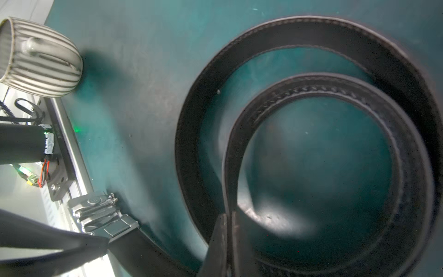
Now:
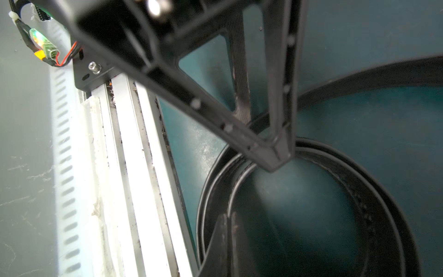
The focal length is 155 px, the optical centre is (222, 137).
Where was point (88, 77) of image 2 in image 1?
[55, 193]
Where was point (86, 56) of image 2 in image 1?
[51, 177]
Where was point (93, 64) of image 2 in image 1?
[53, 185]
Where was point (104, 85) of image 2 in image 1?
[67, 192]
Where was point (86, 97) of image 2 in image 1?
[59, 204]
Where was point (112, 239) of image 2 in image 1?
out of view
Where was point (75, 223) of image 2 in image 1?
out of view
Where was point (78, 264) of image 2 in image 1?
out of view
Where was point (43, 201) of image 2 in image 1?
out of view
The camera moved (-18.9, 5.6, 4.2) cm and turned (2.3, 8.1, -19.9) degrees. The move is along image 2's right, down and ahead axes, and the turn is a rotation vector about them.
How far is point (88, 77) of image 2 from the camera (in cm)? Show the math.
Same point in image 1: (55, 193)
Lens distortion: small
With the camera's turn undone = (55, 193) rotated by (-2.3, -8.1, 19.9) degrees = (-16, 134)
Shift in x = -16 - 88 = -104 px
Pixels from centre = -16 - 222 = -238 px
Depth = (focal length × move right - pixels from centre × move ahead) / shift = (155 × (-18.9) - (-238) × 4.2) / (-104) = (-2929.5 - (-999.6)) / (-104) = -1929.9 / (-104) = 18.6 cm
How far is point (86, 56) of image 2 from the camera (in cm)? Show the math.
Same point in image 1: (51, 177)
Lens distortion: small, but non-square pixels can throw off triangulation
Depth by eye ≈ 19.3 cm
